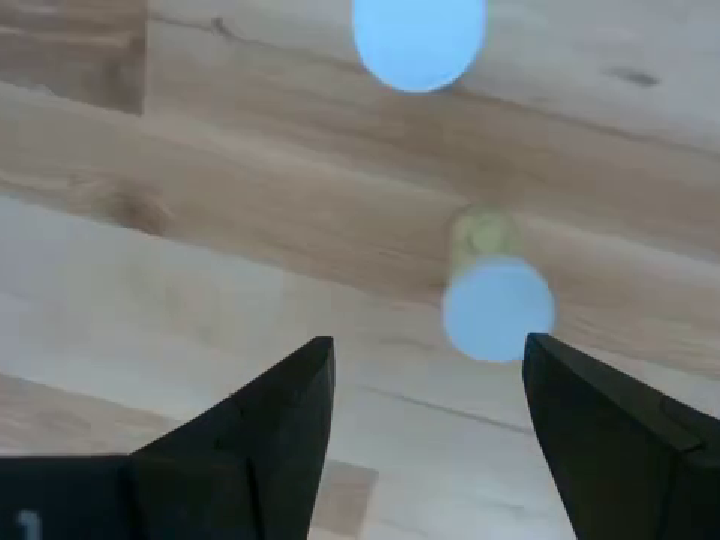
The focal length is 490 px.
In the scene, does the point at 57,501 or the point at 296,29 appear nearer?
the point at 57,501

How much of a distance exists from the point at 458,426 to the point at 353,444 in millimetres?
47

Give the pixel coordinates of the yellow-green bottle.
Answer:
(497, 309)

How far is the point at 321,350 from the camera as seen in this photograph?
0.097 meters

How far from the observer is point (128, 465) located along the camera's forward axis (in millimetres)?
37

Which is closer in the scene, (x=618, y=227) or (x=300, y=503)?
(x=300, y=503)

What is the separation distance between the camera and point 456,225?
0.167m

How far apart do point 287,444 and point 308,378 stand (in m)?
0.013

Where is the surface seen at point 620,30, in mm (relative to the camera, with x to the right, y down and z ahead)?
(76, -70, 138)

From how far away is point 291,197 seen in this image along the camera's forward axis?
0.174m

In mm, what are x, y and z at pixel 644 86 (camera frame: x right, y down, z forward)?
(86, -56, 143)

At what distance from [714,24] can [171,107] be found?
0.557ft

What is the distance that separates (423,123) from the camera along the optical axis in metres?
0.157

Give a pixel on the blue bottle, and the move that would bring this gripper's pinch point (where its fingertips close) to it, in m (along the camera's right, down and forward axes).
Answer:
[417,33], offset (-0.006, -0.064, -0.018)

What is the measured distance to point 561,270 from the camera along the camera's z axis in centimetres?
16.9

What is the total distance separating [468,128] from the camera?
15.6 cm

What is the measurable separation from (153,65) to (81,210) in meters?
0.064

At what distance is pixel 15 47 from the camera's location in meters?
0.169

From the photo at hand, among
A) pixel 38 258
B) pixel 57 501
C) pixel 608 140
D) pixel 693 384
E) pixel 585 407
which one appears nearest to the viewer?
pixel 57 501
